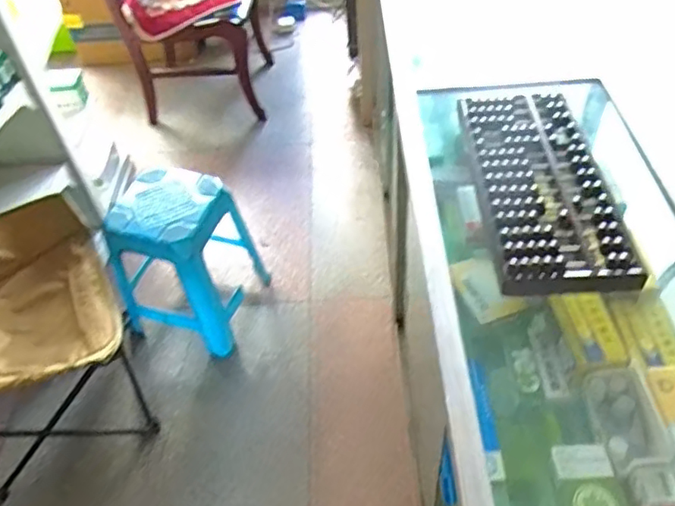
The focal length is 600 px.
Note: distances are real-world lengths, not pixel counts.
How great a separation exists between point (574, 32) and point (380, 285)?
1.014 m

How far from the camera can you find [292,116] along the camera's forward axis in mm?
2454

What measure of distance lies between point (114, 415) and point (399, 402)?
2.414 ft

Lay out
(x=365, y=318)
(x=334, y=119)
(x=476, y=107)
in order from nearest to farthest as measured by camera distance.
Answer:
(x=476, y=107), (x=365, y=318), (x=334, y=119)

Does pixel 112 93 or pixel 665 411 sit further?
pixel 112 93

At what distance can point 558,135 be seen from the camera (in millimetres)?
924

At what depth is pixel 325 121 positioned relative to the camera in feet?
7.927

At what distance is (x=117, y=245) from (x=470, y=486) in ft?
3.777

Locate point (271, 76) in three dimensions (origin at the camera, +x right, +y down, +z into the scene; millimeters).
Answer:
(-292, -786, 2667)

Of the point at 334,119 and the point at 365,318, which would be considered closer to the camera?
the point at 365,318

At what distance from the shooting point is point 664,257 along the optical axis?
4.511ft

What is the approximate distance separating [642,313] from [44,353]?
4.027 ft

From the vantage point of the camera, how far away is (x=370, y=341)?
1.633 meters

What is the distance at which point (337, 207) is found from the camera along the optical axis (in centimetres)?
202.6

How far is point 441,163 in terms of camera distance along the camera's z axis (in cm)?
123.5

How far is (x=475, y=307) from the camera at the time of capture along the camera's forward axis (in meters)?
1.001

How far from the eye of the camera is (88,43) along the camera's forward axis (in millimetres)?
2450

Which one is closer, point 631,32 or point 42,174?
point 42,174

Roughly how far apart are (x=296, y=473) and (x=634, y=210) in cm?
103.5

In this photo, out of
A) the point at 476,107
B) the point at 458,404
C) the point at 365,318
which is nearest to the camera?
the point at 458,404

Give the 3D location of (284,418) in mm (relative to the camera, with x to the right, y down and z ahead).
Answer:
(-137, 423, 1529)

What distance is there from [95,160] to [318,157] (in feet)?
2.584

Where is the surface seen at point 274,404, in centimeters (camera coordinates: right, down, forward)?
(-16.3, 39.3, 155.5)
